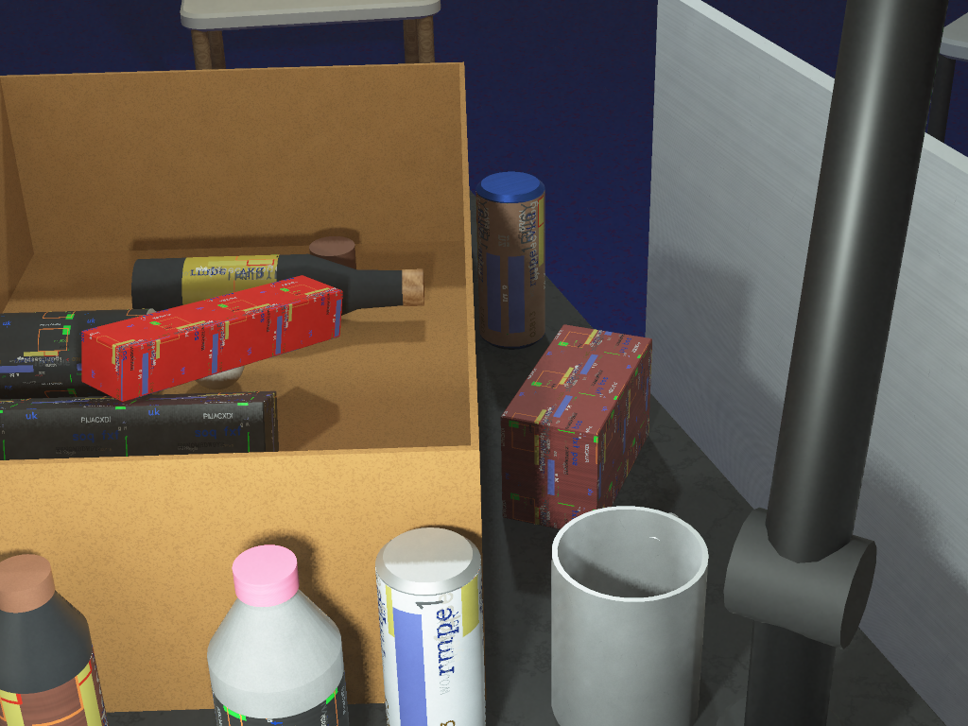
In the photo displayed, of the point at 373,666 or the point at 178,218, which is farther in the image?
the point at 178,218

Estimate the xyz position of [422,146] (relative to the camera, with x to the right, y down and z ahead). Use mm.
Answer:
(-54, -190, 1314)

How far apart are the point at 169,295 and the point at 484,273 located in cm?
25.1

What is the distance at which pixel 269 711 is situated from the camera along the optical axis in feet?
2.291

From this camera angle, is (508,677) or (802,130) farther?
(802,130)

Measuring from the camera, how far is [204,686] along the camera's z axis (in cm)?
83.8

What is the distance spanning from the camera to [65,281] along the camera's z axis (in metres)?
1.308

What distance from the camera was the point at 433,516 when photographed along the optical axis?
0.783 metres

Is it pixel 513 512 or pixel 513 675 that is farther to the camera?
pixel 513 512

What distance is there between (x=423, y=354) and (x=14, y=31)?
10.190 feet

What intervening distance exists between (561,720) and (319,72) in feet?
2.168

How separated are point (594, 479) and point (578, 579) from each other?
0.422 ft

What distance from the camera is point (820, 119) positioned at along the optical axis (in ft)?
4.427

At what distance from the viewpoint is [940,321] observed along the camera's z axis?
123.2 centimetres

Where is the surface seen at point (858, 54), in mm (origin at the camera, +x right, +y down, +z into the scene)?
(155, -128, 620)

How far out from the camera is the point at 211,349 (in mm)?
1024

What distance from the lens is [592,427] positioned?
942mm

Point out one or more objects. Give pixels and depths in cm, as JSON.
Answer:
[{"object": "can", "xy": [511, 259], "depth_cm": 114.8}, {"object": "bottle", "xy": [275, 650], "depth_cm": 69.3}]
